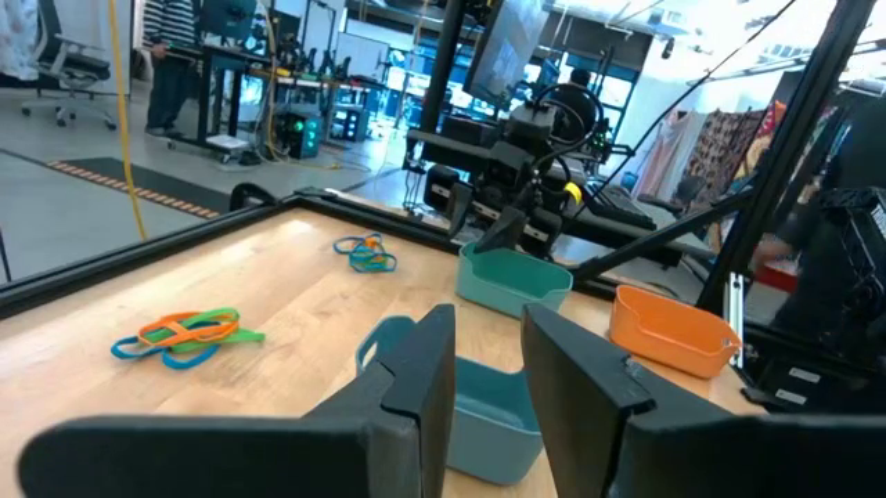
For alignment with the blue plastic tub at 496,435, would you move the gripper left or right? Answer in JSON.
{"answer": "right"}
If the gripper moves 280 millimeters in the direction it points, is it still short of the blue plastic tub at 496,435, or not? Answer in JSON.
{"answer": false}
